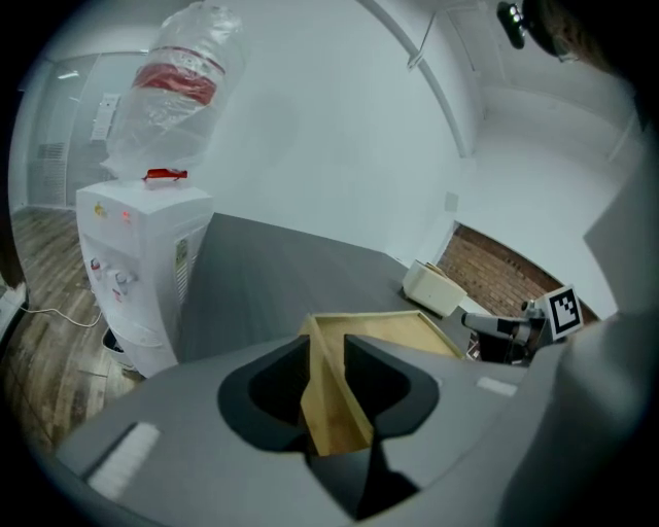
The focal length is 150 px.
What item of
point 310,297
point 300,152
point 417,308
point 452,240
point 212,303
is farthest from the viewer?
point 452,240

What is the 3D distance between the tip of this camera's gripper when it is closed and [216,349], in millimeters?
142

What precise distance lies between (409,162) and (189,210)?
1157 millimetres

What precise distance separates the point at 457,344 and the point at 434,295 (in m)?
0.171

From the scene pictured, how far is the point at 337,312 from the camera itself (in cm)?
30.4

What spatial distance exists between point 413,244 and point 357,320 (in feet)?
4.880

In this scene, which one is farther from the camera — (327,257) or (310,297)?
(327,257)

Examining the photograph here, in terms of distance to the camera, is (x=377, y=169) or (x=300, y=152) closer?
(x=300, y=152)

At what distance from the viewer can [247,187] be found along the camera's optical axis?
52.5 cm

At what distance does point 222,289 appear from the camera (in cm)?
22.6

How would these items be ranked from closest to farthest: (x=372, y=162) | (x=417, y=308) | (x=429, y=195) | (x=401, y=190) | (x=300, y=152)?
(x=417, y=308)
(x=300, y=152)
(x=372, y=162)
(x=401, y=190)
(x=429, y=195)

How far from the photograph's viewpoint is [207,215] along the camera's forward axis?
0.395 m

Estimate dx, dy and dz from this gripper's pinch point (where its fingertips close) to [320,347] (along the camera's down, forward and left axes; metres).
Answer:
(0.013, 0.004, 0.012)

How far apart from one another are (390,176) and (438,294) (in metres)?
0.740

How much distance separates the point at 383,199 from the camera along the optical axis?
902 millimetres

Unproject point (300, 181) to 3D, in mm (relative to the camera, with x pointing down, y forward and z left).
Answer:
(-346, 615, 109)

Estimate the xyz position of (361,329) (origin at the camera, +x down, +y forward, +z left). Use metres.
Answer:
(0.067, 0.148, -0.036)

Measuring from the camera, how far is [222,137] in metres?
0.387

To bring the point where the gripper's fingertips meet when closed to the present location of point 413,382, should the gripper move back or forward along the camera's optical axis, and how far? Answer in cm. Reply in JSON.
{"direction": "back", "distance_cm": 6.2}

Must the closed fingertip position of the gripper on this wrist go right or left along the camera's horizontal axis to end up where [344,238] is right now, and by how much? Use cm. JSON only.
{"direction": "right", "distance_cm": 10.1}

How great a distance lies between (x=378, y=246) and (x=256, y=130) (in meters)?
0.997

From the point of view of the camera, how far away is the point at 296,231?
0.718 metres

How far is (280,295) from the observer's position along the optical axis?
10.95 inches

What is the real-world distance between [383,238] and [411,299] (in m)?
0.694

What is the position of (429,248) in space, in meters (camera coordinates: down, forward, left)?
(-0.157, 1.504, -1.122)

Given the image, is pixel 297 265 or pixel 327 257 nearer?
pixel 297 265

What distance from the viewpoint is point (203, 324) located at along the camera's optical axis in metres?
0.158
